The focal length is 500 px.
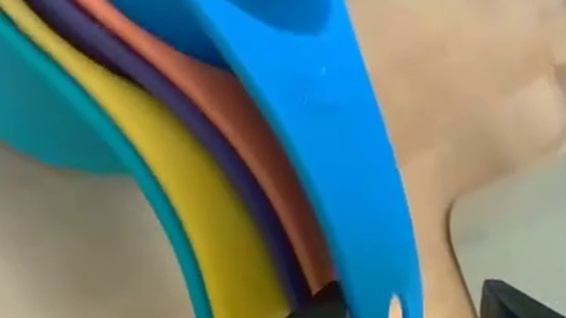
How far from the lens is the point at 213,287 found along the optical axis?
0.097 meters

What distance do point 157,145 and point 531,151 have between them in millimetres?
320

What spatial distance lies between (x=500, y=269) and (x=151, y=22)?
0.195 m

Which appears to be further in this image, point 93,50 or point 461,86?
point 461,86

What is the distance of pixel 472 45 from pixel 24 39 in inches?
11.75

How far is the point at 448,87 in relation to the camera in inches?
11.53

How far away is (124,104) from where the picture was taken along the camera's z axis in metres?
0.089

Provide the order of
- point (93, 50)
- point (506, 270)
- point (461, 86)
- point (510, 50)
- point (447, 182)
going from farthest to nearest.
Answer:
1. point (510, 50)
2. point (461, 86)
3. point (447, 182)
4. point (506, 270)
5. point (93, 50)

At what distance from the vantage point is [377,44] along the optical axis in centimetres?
25.8

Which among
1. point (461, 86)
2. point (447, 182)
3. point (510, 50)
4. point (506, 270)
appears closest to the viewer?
point (506, 270)

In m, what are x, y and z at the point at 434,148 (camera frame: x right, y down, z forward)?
(0.082, -0.006, 0.266)

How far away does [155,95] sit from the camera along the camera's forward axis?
90 mm

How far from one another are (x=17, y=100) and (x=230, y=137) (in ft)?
0.170

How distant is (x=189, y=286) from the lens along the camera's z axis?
0.100m

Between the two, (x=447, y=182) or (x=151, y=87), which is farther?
(x=447, y=182)

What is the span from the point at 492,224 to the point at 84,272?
0.576 feet

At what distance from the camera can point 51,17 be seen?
0.087m

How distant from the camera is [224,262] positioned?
97mm

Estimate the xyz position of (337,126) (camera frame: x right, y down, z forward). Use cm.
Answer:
(1.1, -0.6, 9.7)

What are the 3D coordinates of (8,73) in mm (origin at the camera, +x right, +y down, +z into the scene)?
(-52, -16, 109)

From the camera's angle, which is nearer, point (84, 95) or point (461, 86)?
point (84, 95)

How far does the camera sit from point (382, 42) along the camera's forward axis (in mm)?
262

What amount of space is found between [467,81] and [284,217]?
251 millimetres
